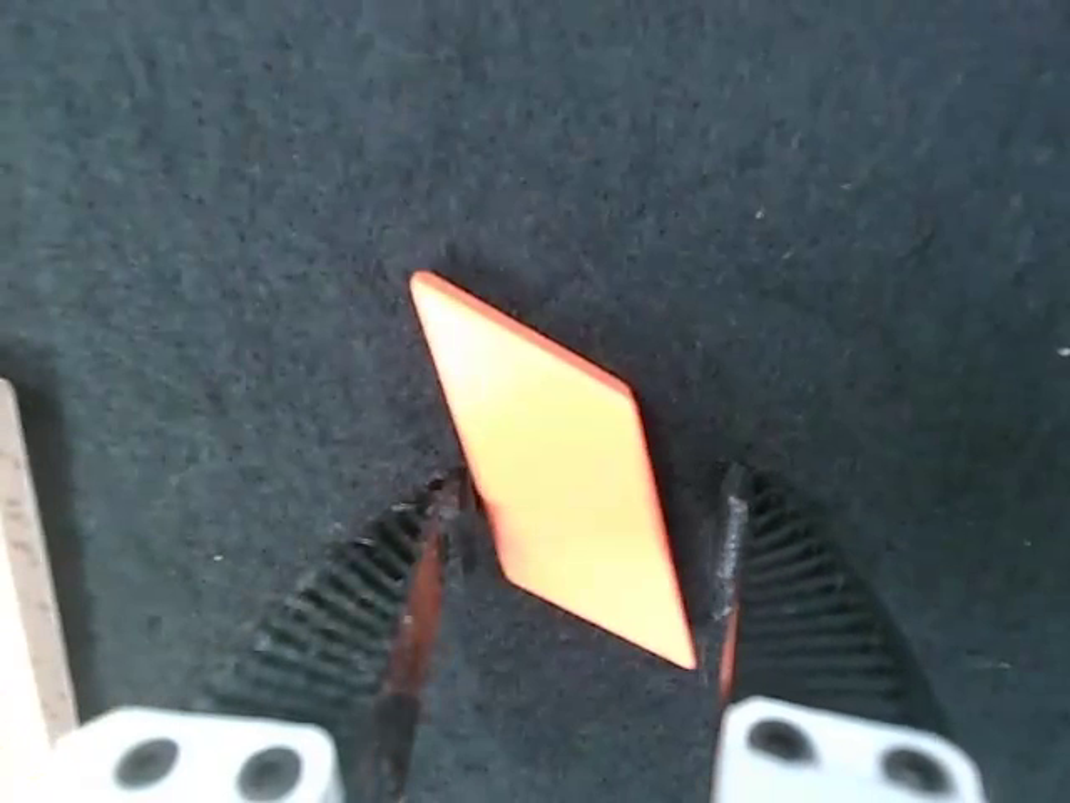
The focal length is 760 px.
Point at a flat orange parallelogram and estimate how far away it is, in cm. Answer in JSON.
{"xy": [554, 467], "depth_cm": 11.9}
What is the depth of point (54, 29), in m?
0.099
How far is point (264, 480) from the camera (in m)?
0.123
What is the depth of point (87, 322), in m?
0.114
